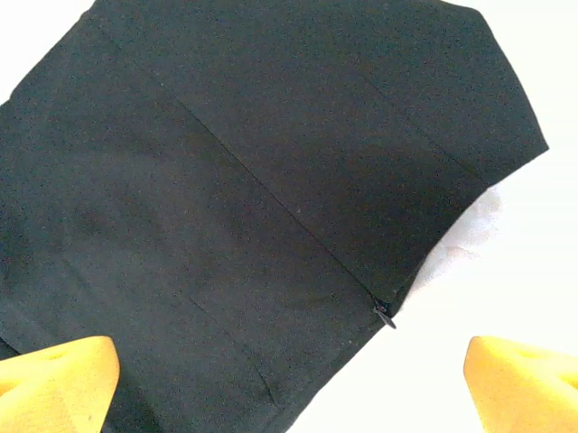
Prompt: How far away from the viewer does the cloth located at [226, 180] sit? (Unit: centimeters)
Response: Around 23.0 cm.

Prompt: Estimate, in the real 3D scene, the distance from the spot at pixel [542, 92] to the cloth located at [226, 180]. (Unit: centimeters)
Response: Around 19.0 cm.

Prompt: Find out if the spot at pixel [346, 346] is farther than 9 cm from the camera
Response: Yes.

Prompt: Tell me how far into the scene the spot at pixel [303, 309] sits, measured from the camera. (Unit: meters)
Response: Around 0.206 m.

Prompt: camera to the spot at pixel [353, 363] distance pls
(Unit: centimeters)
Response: Around 19.2 cm.

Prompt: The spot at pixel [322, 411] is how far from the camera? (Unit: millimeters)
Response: Around 191 mm.

